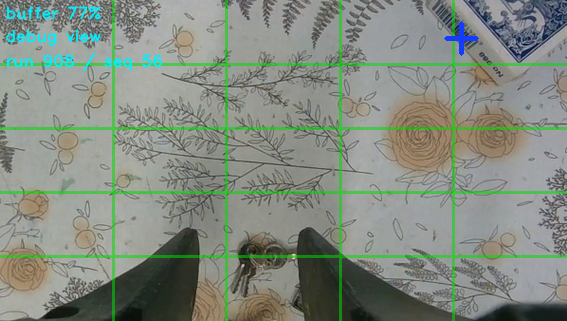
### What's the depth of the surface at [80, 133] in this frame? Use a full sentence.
Relative to the camera, the surface at [80, 133] sits at a depth of 241 mm.

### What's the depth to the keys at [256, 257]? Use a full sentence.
From the lens, the keys at [256, 257] are about 237 mm away.

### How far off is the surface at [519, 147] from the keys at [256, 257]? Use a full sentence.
A string stretched from the keys at [256, 257] to the surface at [519, 147] would measure 167 mm.

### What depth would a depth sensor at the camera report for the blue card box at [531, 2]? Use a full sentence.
From the look of it, the blue card box at [531, 2] is 240 mm from the camera.

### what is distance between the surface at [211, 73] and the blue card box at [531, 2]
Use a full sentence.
Measured in 3D, the distance from the surface at [211, 73] to the blue card box at [531, 2] is 182 mm.

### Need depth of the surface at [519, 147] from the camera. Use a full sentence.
The distance from the camera to the surface at [519, 147] is 251 mm.

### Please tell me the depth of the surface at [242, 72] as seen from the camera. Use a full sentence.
The distance from the camera to the surface at [242, 72] is 249 mm.

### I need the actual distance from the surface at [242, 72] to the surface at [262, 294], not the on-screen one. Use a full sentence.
Between the surface at [242, 72] and the surface at [262, 294], the distance is 133 mm.

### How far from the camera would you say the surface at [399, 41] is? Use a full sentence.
The surface at [399, 41] appears at a camera distance of 255 mm.

